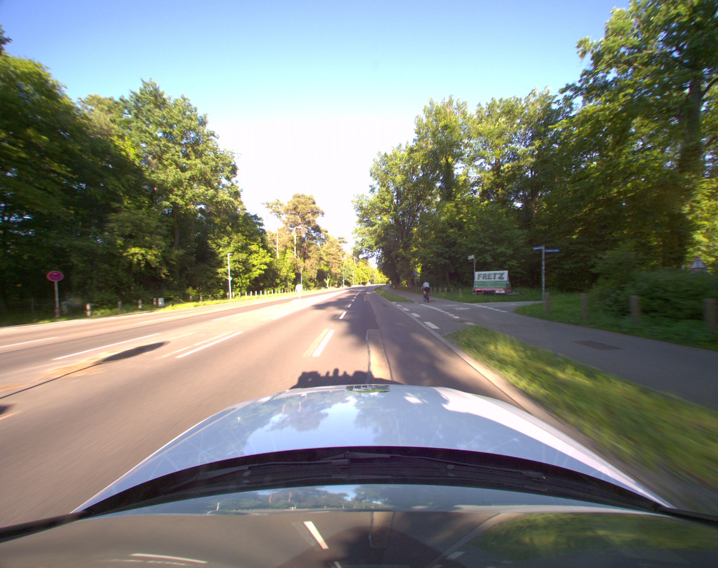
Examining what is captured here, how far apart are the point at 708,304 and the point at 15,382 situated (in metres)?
13.2

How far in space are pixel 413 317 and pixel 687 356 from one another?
7.74m

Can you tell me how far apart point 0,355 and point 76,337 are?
2441 mm

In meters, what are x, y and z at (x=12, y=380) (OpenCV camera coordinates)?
(-5.97, 1.65, 4.56)

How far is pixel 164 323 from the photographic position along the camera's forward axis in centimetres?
1163

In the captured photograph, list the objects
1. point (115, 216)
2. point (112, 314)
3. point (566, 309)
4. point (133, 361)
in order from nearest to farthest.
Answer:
point (133, 361) → point (566, 309) → point (112, 314) → point (115, 216)

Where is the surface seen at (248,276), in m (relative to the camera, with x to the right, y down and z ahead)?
(-15.88, -0.86, 36.78)

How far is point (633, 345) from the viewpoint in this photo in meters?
5.87

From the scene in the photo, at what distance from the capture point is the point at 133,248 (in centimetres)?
2096

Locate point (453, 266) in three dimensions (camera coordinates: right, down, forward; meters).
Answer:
(10.68, -1.88, 32.10)

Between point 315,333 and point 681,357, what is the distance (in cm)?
819

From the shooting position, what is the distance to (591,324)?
8.31 metres

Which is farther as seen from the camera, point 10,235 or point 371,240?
point 371,240

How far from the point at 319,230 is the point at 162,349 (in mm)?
59476

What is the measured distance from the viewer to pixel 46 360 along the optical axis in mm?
5819

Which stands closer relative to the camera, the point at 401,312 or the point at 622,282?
the point at 622,282

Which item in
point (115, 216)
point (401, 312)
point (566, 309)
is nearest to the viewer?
point (566, 309)

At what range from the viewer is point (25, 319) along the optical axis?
55.8ft

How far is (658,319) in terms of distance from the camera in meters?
7.20

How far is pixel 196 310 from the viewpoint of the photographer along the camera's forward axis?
1813 centimetres

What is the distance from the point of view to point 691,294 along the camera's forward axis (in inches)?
276

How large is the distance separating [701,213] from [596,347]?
104 feet

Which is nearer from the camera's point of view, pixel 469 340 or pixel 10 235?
pixel 469 340
